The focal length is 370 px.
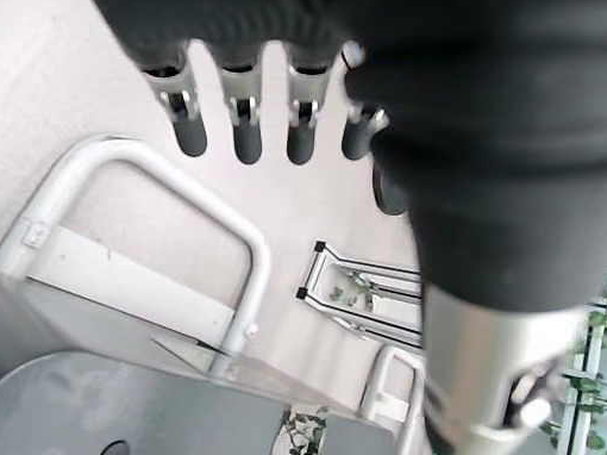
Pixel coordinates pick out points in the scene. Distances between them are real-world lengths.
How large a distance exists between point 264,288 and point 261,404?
1.490 feet

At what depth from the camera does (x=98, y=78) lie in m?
0.56

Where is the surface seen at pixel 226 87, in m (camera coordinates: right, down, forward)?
(-0.031, -0.055, 0.153)

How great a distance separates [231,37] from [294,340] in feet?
2.90

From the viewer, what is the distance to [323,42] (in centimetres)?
8.1

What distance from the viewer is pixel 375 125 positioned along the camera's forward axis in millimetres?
158

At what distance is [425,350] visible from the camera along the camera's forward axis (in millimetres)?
77

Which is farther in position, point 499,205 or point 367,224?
point 367,224

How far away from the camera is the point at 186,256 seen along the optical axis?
66.1 centimetres

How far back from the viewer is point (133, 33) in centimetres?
8.5

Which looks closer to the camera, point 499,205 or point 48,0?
point 499,205

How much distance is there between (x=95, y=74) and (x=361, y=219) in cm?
79.8

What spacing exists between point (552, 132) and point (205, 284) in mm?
687

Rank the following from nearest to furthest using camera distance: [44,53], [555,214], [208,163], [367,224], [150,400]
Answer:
[555,214]
[150,400]
[44,53]
[208,163]
[367,224]

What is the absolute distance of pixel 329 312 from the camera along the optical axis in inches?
38.09

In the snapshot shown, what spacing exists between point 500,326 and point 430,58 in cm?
4.3

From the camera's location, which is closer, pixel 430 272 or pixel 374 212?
pixel 430 272

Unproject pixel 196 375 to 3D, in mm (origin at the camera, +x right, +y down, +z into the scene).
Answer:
(-89, 124, 297)

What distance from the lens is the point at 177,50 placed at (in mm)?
105

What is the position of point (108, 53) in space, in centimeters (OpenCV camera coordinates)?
(-28.8, -25.6, 57.1)

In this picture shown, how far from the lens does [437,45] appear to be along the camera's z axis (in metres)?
0.05

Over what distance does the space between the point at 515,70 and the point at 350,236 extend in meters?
1.07

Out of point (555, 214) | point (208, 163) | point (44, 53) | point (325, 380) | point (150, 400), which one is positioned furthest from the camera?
point (325, 380)
